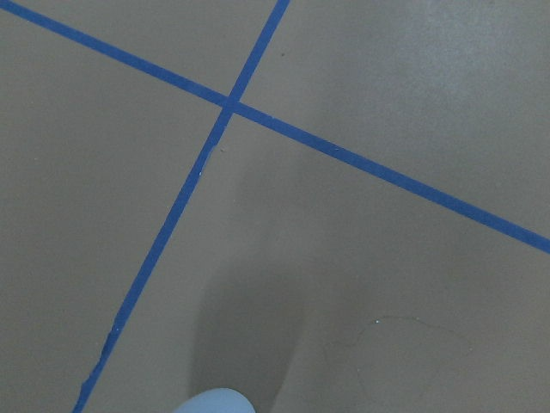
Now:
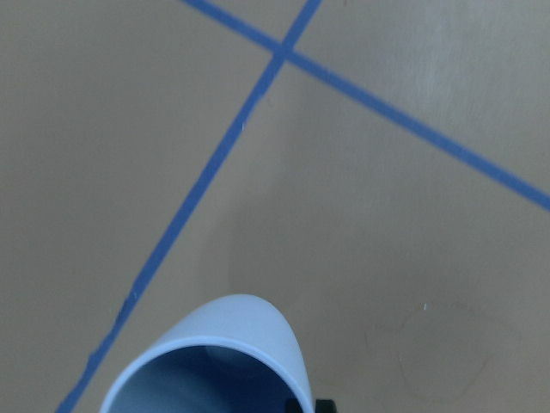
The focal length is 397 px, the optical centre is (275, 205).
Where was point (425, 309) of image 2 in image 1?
[380, 322]
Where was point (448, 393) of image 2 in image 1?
[406, 398]
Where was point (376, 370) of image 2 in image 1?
[338, 381]
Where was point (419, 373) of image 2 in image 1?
[378, 382]
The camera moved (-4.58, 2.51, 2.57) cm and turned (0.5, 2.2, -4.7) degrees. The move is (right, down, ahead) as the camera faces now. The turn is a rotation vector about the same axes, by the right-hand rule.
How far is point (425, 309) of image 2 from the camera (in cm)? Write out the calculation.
Same point in image 1: (380, 322)
Lens distortion: small
Corrected for the turn = (380, 322) rotated by (-0.5, -2.2, 4.7) degrees = (354, 332)
Parallax in x = 354 - 425 = -71 px
Pixels from centre = 354 - 275 = 79 px
Depth = (focal length · move right - pixels from centre · move ahead) / parallax = (397 · (-4.58) - 79 · 2.57) / (-71) = (-1818.26 - 203.03) / (-71) = -2021.29 / (-71) = 28.5 cm
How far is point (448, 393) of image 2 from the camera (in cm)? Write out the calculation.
Same point in image 1: (406, 398)
Lens distortion: small
Corrected for the turn = (406, 398) rotated by (-0.5, -2.2, 4.7) degrees = (374, 410)
Parallax in x = 374 - 448 = -74 px
Pixels from centre = 374 - 275 = 99 px
Depth = (focal length · move right - pixels from centre · move ahead) / parallax = (397 · (-4.58) - 99 · 2.57) / (-74) = (-1818.26 - 254.43) / (-74) = -2072.69 / (-74) = 28.0 cm
